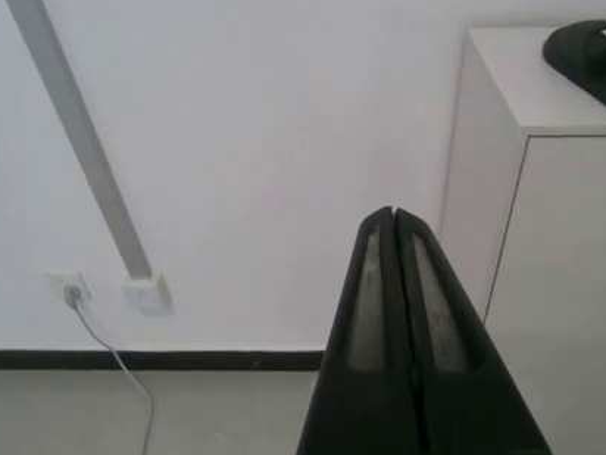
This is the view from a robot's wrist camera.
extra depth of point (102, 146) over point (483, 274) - 230 mm
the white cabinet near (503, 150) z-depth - 403 mm
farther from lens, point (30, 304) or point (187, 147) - Point (30, 304)
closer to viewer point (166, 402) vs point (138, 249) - Point (138, 249)
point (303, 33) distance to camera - 583 mm
